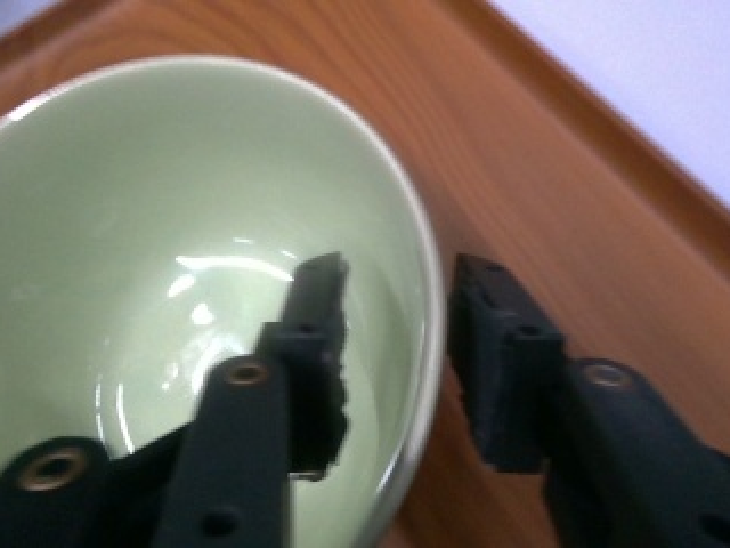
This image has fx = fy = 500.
Input: Depth estimate for the point at (220, 323), please. Answer in millimeters. Tell me briefly.
Output: 164 millimeters, roughly.
Input: what depth is the point at (633, 117) at
Answer in millimeters. Tell me briefly.
Output: 159 millimeters, roughly.
Input: Let me know the depth of the point at (249, 412). Answer in millimeters. Tell me briefly.
Output: 63 millimeters from the camera.
Input: What's the z-distance of the point at (603, 213) from the camera (millimeters)? Tell me briefly.
Output: Somewhere near 146 millimeters.
Input: Given 90 millimeters, is the point at (480, 58) nearer the camera than that? Yes or no?
Output: no
Input: What distance separates the point at (655, 135) from the camera (millimeters)? Tell me briefly.
Output: 155 millimeters or so.
Input: What is the distance between the camera and the point at (119, 238) (millimeters)? Tell me briefly.
Output: Somewhere near 163 millimeters.
